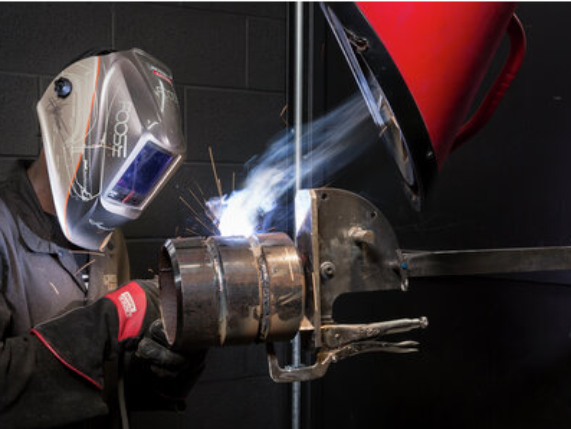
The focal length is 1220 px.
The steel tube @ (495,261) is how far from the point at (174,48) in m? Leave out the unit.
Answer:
1.26
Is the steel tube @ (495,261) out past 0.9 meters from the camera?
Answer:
Yes
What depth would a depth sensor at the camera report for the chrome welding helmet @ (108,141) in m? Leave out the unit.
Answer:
2.05
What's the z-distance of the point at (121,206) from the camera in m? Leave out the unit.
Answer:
2.10
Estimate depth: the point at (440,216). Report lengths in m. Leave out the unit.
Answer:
2.51
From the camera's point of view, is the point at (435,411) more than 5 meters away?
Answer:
No
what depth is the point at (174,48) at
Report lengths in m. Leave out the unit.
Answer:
2.75
